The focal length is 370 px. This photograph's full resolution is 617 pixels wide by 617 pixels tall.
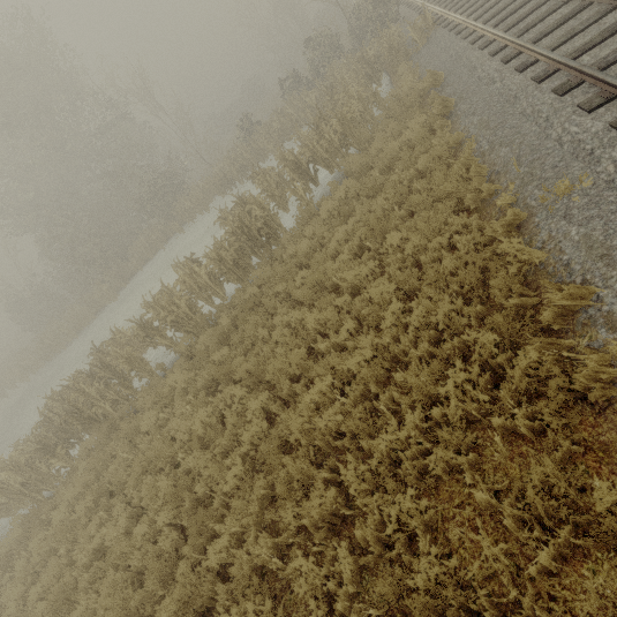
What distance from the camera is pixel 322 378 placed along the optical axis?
709 cm

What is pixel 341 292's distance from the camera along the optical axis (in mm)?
8741

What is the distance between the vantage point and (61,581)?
323 inches

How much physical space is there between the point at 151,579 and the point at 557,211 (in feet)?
28.7

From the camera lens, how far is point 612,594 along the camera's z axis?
129 inches

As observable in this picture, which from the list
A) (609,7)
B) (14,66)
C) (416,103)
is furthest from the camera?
(14,66)

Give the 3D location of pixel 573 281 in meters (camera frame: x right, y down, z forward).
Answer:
(3.46, -0.36, 4.83)

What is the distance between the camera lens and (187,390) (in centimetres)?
1081

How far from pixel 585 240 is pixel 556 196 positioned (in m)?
1.12

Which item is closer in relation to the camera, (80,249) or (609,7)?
(609,7)

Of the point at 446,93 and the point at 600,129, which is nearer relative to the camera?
the point at 600,129

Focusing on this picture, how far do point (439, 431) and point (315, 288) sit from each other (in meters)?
4.90

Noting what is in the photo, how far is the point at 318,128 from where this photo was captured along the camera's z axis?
14.3 meters

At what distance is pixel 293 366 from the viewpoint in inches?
290

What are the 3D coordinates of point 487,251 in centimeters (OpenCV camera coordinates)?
(306, -99, 629)

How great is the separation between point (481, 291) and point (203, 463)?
246 inches

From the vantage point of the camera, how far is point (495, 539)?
413 cm

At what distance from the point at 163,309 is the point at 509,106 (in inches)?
441

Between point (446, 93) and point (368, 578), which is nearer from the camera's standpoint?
point (368, 578)

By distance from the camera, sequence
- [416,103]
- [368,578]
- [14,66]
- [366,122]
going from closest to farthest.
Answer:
[368,578], [416,103], [366,122], [14,66]

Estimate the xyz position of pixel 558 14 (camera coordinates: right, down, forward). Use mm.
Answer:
(6237, -7348, 8784)

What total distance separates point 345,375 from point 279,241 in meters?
7.04

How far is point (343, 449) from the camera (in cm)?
604
